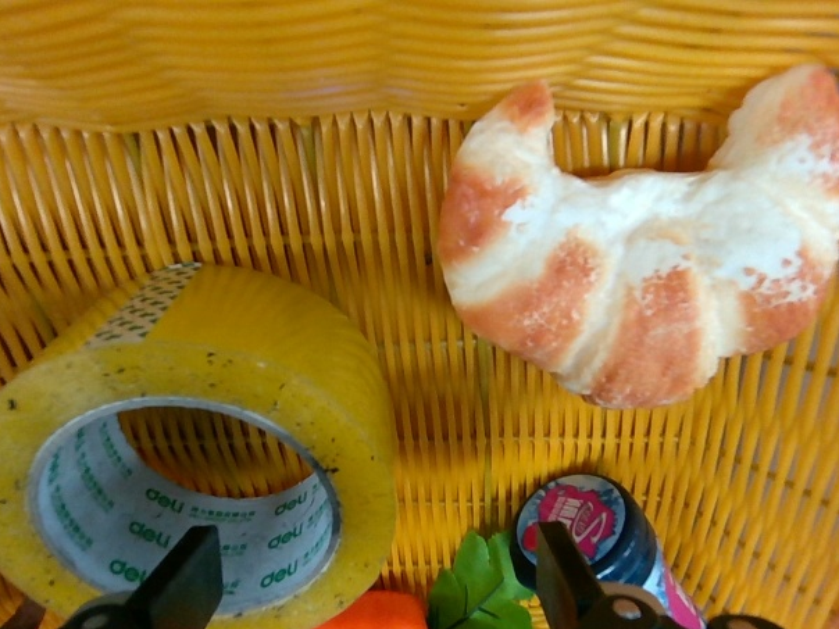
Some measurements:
Question: If the gripper and the tape seen at column 177, row 458 were listed in the camera's left-to-right order, would the tape seen at column 177, row 458 come first?
Answer: Yes.

Question: If this photo were printed mirror-reversed across a two-page spread, which page would the tape seen at column 177, row 458 be on, left or right?
Answer: Right.

Question: With respect to the croissant seen at column 648, row 263, does a leftward slide of the gripper in the camera image move it toward it or away from it?
Answer: Away from it.

Question: Suppose scene points in front of the lens get negative z values. Which object's z is the maximum of the two, the tape seen at column 177, row 458 or the croissant seen at column 648, row 263?
Answer: The croissant.

Question: If the photo were mistakenly rotated 180 degrees and then flipped top-to-bottom, which side of centre would the red-capped bottle seen at column 586, row 525 be on, left or right?
Answer: Left.

